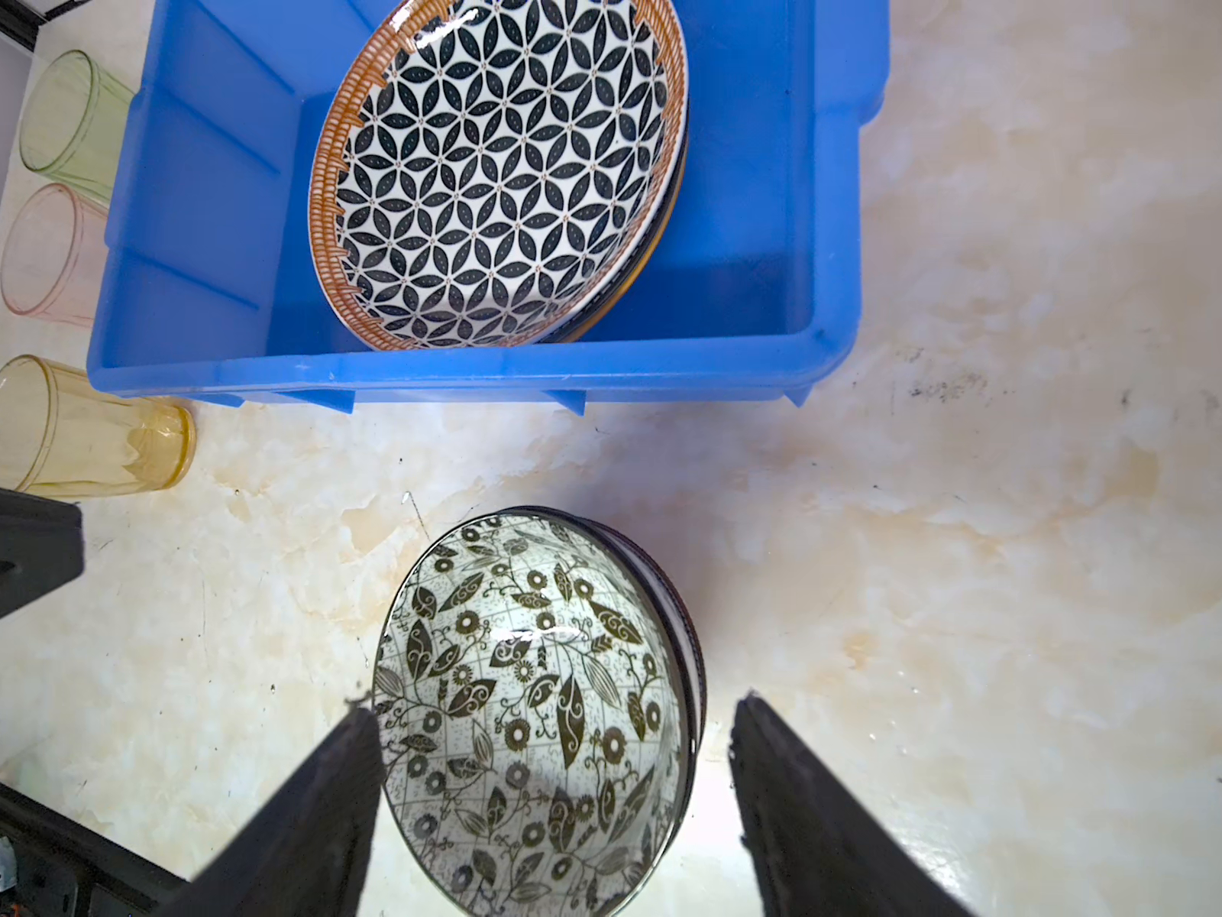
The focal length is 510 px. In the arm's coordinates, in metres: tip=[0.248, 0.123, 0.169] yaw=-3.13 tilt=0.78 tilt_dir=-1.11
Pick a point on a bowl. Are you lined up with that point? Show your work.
Bowl: at (496, 170)
Where the gripper would land if it went straight down: (651, 648)
Error right in the image ≈ -0.079 m
Error up in the image ≈ 0.219 m
Image right, in the arm's axes = (cos(yaw), sin(yaw)) = (cos(-3.13), sin(-3.13)) = (-1.000, -0.012)
Image up, in the arm's axes = (-sin(yaw), cos(yaw)) = (0.012, -1.000)
Move = error right × image right + error up × image up = -0.079 × (-1.000, -0.012) + 0.219 × (0.012, -1.000) = (0.082, -0.218) m
Goal = tip + move = (0.248, 0.123) + (0.082, -0.218) = (0.330, -0.095) m
Distance to move = √(0.082² + (-0.218)²) = 0.233 m
Lined up (within 0.02 m)? 0.233 ≥ 0.02, so no
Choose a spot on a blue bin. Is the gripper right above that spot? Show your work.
Blue bin: at (232, 250)
Where the gripper would land if it went straight down: (651, 648)
Error right in the image ≈ -0.272 m
Error up in the image ≈ 0.213 m
Image right, in the arm's axes = (cos(yaw), sin(yaw)) = (cos(-3.13), sin(-3.13)) = (-1.000, -0.012)
Image up, in the arm's axes = (-sin(yaw), cos(yaw)) = (0.012, -1.000)
Move = error right × image right + error up × image up = -0.272 × (-1.000, -0.012) + 0.213 × (0.012, -1.000) = (0.275, -0.210) m
Goal = tip + move = (0.248, 0.123) + (0.275, -0.210) = (0.523, -0.087) m
Distance to move = √(0.275² + (-0.210)²) = 0.346 m
Lined up (within 0.02 m)? 0.346 ≥ 0.02, so no
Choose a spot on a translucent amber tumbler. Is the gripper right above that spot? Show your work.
Translucent amber tumbler: at (64, 441)
Where the gripper would land if it went straight down: (651, 648)
Error right in the image ≈ -0.340 m
Error up in the image ≈ 0.091 m
Image right, in the arm's axes = (cos(yaw), sin(yaw)) = (cos(-3.13), sin(-3.13)) = (-1.000, -0.012)
Image up, in the arm's axes = (-sin(yaw), cos(yaw)) = (0.012, -1.000)
Move = error right × image right + error up × image up = -0.340 × (-1.000, -0.012) + 0.091 × (0.012, -1.000) = (0.341, -0.087) m
Goal = tip + move = (0.248, 0.123) + (0.341, -0.087) = (0.589, 0.036) m
Distance to move = √(0.341² + (-0.087)²) = 0.352 m
Lined up (within 0.02 m)? 0.352 ≥ 0.02, so no
